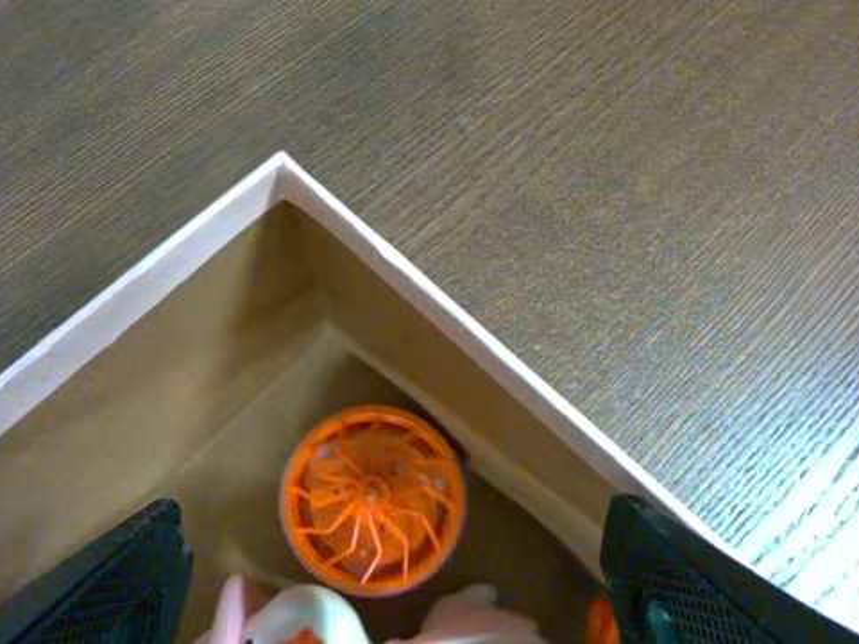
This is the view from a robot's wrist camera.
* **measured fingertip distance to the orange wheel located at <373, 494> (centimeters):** 6
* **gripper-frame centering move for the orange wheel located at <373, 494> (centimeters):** left 1; down 4
